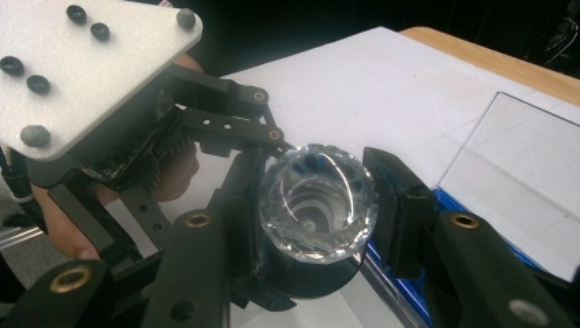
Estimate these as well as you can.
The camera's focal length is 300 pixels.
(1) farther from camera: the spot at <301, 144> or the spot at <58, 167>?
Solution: The spot at <301, 144>
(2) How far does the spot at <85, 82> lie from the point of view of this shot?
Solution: About 3 in
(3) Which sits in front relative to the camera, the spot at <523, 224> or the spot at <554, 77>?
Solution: The spot at <523, 224>
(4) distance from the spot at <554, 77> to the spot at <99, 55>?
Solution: About 21 in
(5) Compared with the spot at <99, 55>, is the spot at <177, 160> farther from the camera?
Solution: Yes
